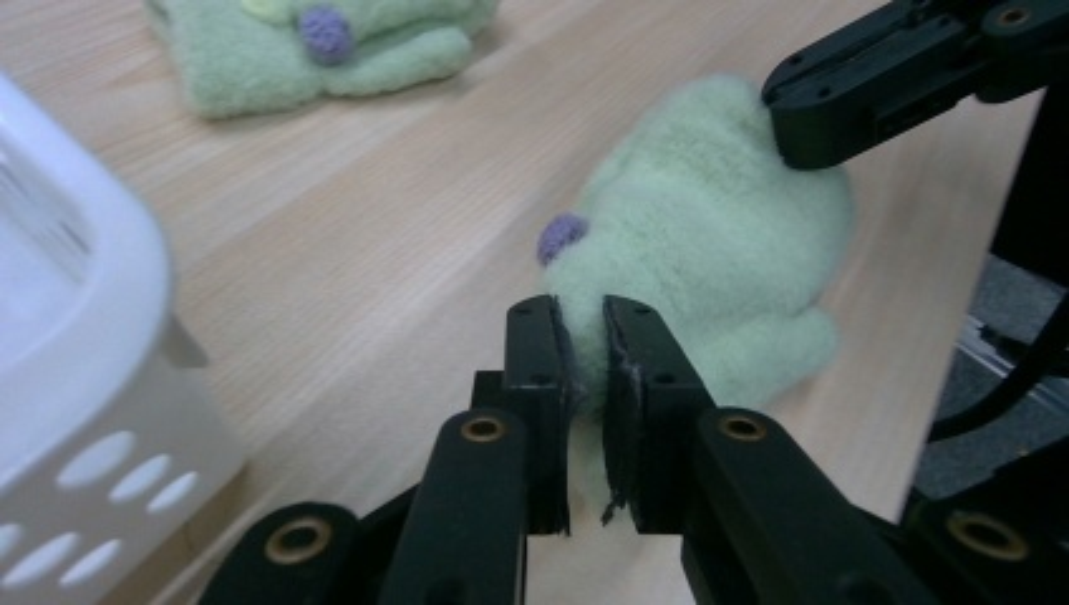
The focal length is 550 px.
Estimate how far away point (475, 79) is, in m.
0.20
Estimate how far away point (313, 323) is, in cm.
14.4
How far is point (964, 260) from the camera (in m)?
0.21
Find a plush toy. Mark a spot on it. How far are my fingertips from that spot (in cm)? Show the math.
Where the fingertips would meet: at (581, 339), depth ≈ 11.4 cm
Plush toy: at (268, 54), depth ≈ 16.7 cm
Ahead = object depth - fingertip depth = 16.7 - 11.4 = 5.3 cm
Right of the fingertips ≈ -9.1 cm
Down from the fingertips ≈ -8.4 cm
Distance = √(ahead² + right² + down²) = √(5.3² + (-9.1)² + (-8.4)²) = 13.5 cm
